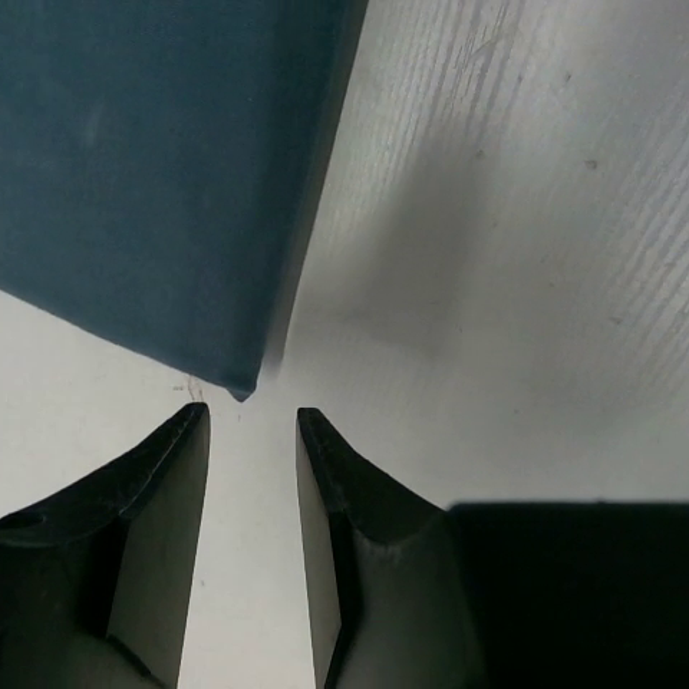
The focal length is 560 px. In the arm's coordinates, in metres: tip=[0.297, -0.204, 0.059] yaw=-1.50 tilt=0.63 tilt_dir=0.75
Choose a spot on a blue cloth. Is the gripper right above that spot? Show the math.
Blue cloth: at (104, 158)
Where the gripper would land: (312, 357)
Error right in the picture ≈ -0.070 m
Error up in the picture ≈ 0.061 m
Picture right, in the arm's axes = (cos(yaw), sin(yaw)) = (cos(-1.50), sin(-1.50)) = (0.071, -0.997)
Picture up, in the arm's axes = (-sin(yaw), cos(yaw)) = (0.997, 0.071)
Move = error right × picture right + error up × picture up = -0.070 × (0.071, -0.997) + 0.061 × (0.997, 0.071) = (0.056, 0.074) m
New position = tip + move = (0.297, -0.204) + (0.056, 0.074) = (0.353, -0.130) m
Distance to move = √(0.056² + 0.074²) = 0.093 m
Lined up (within 0.02 m)? 0.093 ≥ 0.02, so no
